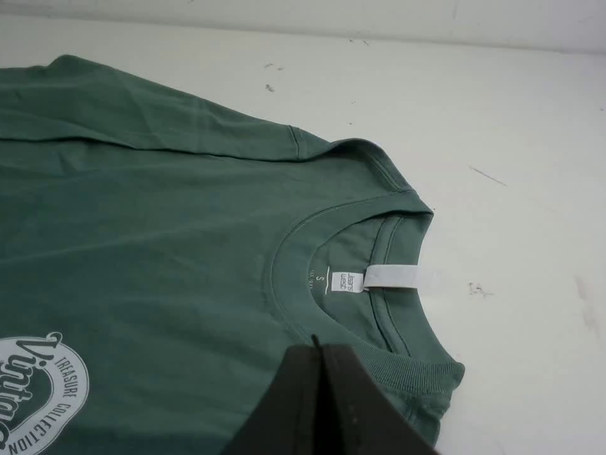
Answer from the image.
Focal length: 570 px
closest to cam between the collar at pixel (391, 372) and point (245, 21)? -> collar at pixel (391, 372)
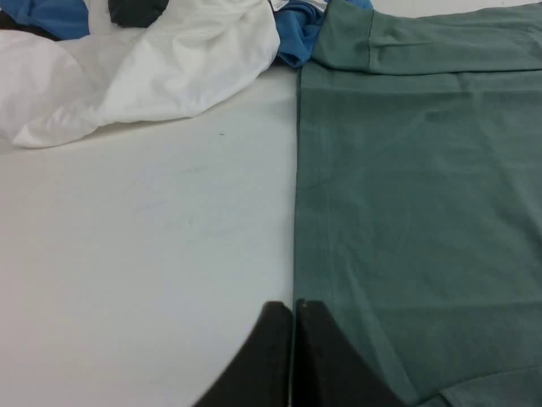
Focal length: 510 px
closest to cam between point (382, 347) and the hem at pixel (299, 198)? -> point (382, 347)
